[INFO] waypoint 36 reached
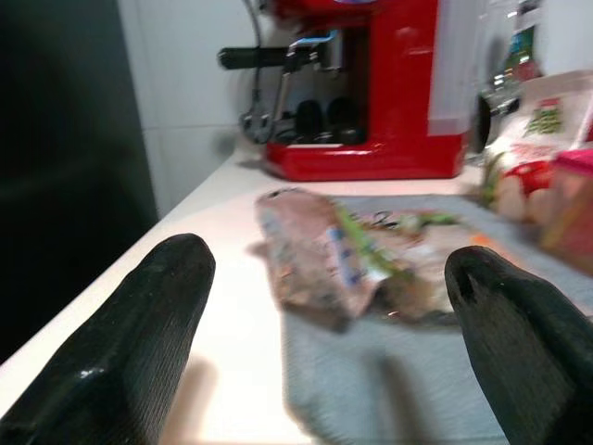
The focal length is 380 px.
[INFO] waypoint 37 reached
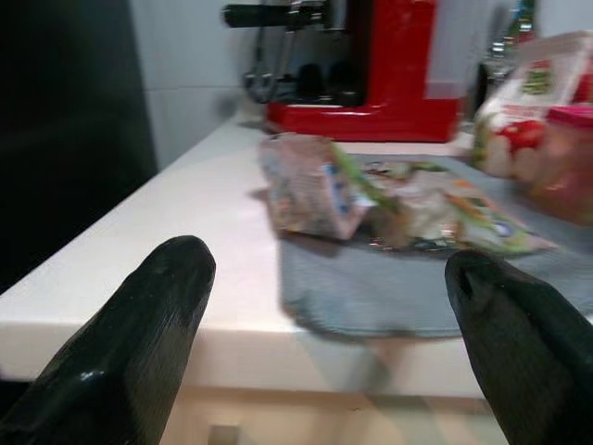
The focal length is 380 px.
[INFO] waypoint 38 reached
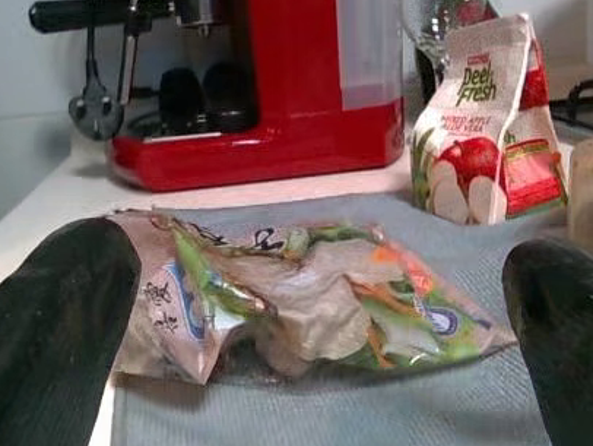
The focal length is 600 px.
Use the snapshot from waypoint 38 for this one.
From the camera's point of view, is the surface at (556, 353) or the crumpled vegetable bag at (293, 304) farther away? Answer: crumpled vegetable bag at (293, 304)
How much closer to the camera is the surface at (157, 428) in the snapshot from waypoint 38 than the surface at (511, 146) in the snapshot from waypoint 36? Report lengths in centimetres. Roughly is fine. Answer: 13
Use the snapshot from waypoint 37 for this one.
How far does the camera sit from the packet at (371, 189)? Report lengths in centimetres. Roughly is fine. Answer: 18
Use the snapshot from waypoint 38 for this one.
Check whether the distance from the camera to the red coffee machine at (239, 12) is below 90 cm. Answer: yep
